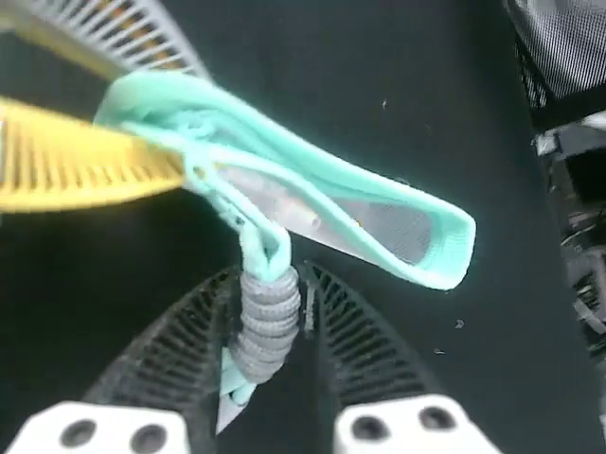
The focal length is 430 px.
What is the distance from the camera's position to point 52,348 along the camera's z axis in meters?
0.242

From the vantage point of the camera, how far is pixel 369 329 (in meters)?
0.102

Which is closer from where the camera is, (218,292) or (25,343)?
(218,292)

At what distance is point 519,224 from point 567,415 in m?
0.200

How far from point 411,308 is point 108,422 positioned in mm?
337

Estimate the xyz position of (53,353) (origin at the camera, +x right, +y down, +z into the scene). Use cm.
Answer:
(-13.7, 7.4, 24.2)

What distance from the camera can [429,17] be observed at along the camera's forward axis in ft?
1.426

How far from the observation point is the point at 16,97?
0.883 ft

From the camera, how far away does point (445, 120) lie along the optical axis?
425mm

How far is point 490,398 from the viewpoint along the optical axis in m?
0.400

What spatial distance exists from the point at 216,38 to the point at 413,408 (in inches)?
13.07

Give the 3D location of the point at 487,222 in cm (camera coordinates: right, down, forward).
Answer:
(18.8, 0.0, 42.8)

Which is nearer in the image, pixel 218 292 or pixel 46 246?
pixel 218 292

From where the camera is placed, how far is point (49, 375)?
0.788 ft

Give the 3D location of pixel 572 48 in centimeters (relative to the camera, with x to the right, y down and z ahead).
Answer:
(36.0, -22.8, 56.3)

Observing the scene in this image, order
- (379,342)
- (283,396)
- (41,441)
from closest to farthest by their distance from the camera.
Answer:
(41,441)
(379,342)
(283,396)

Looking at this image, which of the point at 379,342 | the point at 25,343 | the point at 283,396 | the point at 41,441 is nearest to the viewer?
the point at 41,441

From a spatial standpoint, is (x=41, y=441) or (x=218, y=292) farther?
(x=218, y=292)

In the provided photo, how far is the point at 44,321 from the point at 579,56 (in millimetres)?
657

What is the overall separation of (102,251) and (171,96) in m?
0.165

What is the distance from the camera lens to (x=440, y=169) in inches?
16.31

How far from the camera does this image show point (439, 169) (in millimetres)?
414

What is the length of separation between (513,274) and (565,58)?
1.104 ft
